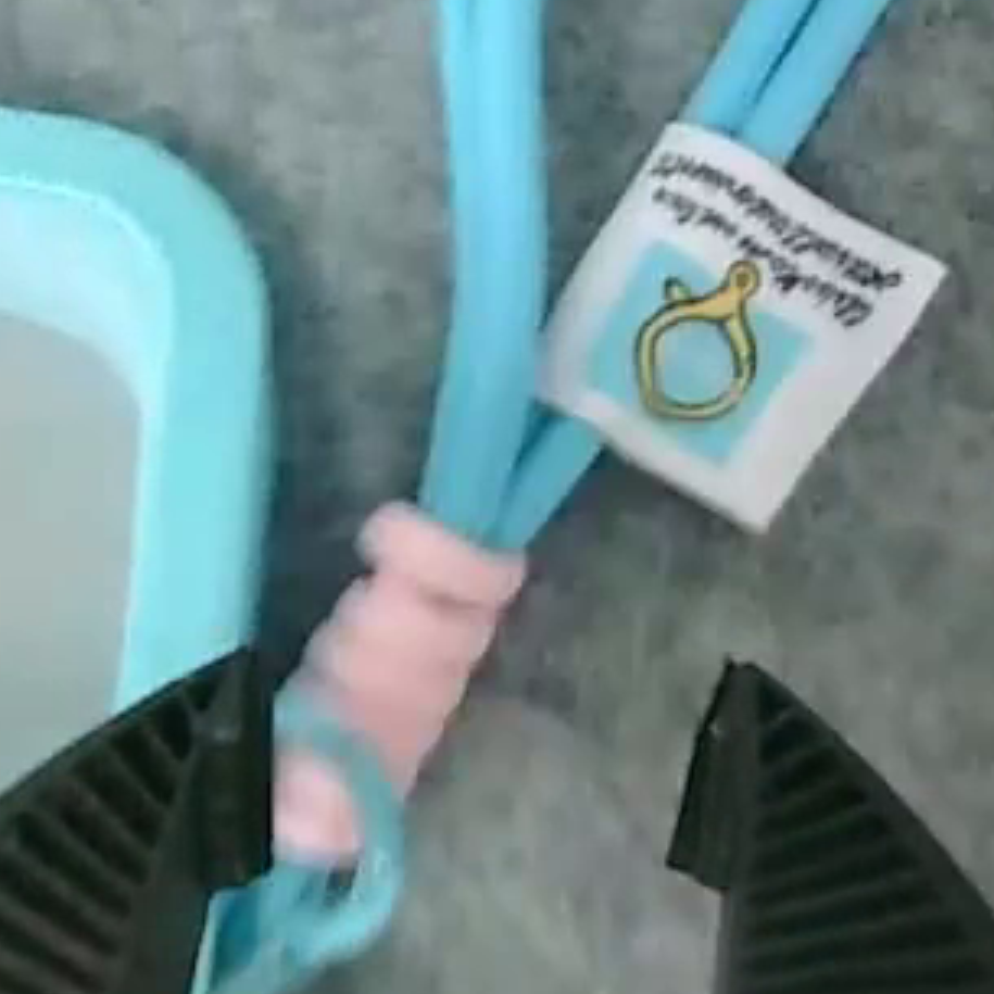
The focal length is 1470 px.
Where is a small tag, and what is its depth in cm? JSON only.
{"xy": [731, 307], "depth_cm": 14.1}
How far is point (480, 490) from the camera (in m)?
0.140
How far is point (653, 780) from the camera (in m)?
0.148
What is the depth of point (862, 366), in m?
0.140
